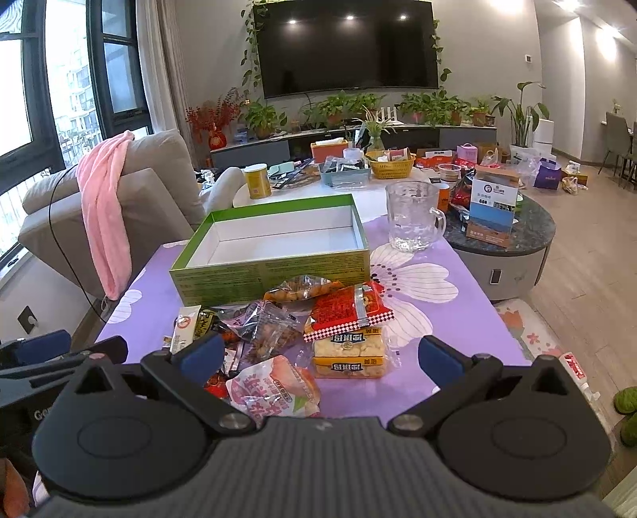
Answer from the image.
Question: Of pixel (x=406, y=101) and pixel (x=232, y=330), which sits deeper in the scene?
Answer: Pixel (x=406, y=101)

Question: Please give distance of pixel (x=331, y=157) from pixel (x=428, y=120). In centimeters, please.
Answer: About 180.3 cm

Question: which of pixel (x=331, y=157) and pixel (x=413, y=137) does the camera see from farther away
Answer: Pixel (x=413, y=137)

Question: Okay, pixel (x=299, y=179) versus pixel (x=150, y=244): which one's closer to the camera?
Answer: Pixel (x=150, y=244)

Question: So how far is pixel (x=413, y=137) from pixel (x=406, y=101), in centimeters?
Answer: About 34.3 cm

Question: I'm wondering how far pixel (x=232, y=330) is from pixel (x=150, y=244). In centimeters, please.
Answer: About 47.7 cm

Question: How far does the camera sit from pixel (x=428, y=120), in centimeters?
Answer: About 232.0 cm

